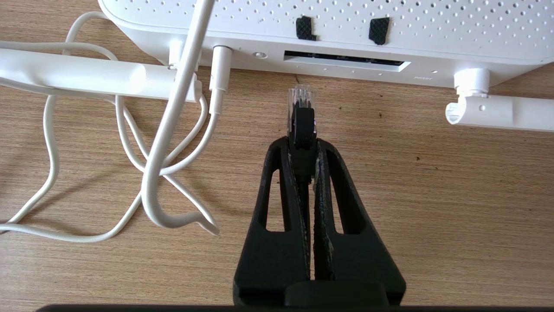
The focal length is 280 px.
The real-world distance between pixel (470,167) and pixel (463,298) is approximately 7.0 centimeters.
The scene depth at pixel (99,101) is 14.8 centimeters.
The depth of pixel (446,79) is 14.1 centimeters.
The camera is separated from pixel (75,103) by 14.7 centimeters.
